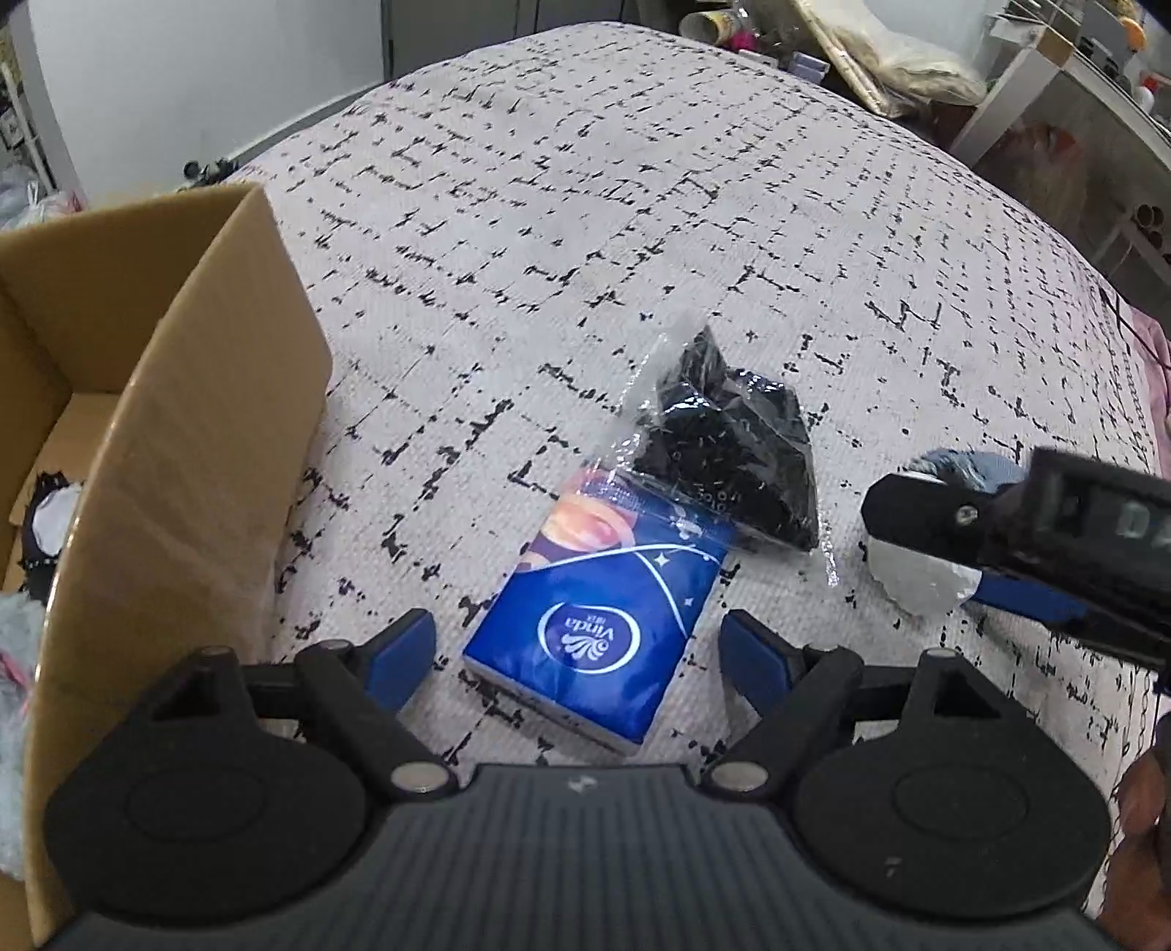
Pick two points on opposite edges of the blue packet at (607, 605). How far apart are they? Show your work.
Actual span ≈ 4.7 cm
Endpoints: (518, 564), (685, 641)
Apparent span = sqrt((685 - 518)^2 + (641 - 564)^2) = 184 px
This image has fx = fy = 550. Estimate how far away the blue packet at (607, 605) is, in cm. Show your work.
Distance from the camera = focal length * actual span / apparent span = 550 * 4.7 / 184 = 14.0 cm
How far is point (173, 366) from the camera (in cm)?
8.3
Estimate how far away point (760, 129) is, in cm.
33.1
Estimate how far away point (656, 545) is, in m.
0.144
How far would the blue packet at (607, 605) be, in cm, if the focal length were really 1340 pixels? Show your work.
Distance from the camera = focal length * actual span / apparent span = 1340 * 4.7 / 184 = 34.2 cm
